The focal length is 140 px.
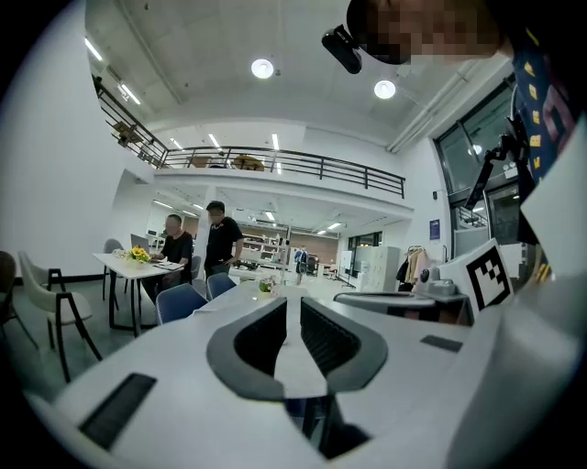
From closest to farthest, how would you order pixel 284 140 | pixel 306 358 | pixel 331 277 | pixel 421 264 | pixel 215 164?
pixel 306 358
pixel 421 264
pixel 215 164
pixel 284 140
pixel 331 277

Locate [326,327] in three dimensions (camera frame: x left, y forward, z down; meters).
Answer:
(-0.020, 0.075, 0.060)

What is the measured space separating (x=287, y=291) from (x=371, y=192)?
10.944 feet

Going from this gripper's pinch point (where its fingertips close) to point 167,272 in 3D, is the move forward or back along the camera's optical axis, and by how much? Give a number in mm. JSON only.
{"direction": "forward", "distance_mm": 870}

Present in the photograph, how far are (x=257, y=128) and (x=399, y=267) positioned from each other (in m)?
6.092

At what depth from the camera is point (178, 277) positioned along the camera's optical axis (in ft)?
4.339

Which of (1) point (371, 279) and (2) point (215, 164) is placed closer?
(2) point (215, 164)

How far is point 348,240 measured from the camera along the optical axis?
612.3 centimetres

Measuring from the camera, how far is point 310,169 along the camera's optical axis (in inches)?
134.21

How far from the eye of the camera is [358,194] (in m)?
3.203

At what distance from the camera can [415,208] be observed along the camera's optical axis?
3.094 metres

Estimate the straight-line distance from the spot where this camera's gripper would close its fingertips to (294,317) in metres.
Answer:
0.757

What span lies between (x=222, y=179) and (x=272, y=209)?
6.995 ft

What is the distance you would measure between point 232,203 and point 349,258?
524.1cm

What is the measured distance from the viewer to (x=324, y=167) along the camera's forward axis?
3446mm

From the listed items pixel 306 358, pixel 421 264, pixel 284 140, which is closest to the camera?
pixel 306 358

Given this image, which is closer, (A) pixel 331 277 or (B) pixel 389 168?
(B) pixel 389 168

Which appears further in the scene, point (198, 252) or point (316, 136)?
point (316, 136)

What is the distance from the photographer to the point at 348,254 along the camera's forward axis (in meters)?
5.908

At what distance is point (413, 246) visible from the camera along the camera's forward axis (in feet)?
9.064

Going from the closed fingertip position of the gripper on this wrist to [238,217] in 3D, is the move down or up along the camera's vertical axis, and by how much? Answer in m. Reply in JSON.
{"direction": "up", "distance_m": 0.400}

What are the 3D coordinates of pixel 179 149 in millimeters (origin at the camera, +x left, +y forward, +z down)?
(3761, 3331, -2713)

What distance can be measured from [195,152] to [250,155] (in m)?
1.890

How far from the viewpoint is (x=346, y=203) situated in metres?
3.225

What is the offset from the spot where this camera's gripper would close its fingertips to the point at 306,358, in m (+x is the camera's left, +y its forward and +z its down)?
(-0.037, 0.288, 0.407)

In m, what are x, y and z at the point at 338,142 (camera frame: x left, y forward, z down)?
(-1.332, 3.617, -2.712)

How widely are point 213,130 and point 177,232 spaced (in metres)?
4.234
